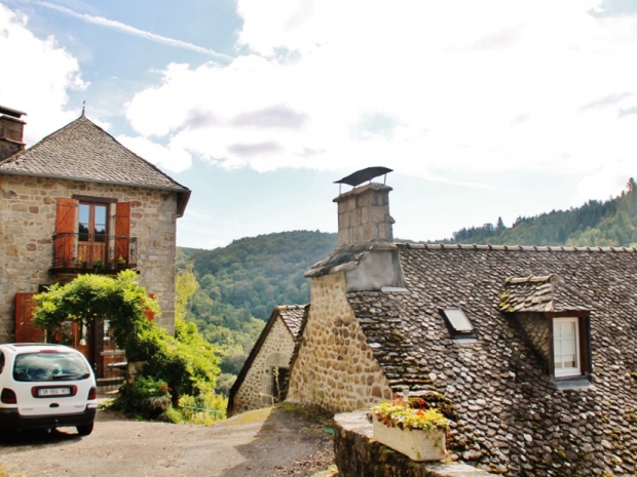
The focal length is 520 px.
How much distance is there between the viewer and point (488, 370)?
8.88m

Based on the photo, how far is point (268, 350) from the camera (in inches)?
649

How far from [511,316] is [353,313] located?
3.36 m

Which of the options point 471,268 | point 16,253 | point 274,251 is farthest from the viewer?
point 274,251

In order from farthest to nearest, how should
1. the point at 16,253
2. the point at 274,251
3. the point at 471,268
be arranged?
the point at 274,251 → the point at 16,253 → the point at 471,268

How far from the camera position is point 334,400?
994 cm

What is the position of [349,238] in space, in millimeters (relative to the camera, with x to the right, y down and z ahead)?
(670, 2, 11053)

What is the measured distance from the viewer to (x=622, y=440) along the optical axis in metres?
8.44

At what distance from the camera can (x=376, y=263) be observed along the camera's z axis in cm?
1011

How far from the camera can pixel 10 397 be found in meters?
8.11

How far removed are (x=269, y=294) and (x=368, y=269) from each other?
39702mm

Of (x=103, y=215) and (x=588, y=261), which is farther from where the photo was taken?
(x=103, y=215)

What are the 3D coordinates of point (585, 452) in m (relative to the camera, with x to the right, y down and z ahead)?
(4.15, 3.35, 7.98)

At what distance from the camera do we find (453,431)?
24.3ft

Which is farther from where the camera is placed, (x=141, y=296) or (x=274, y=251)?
(x=274, y=251)

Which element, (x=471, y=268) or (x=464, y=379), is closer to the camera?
(x=464, y=379)

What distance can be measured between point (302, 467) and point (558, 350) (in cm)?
547

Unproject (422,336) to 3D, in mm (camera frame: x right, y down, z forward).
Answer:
(1850, 1747, 9174)

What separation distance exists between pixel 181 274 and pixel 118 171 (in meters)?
11.8

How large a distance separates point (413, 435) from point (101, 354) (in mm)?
13507

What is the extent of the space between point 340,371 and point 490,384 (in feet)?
8.91

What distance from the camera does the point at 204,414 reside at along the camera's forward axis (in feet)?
48.6

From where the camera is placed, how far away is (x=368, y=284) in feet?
32.8
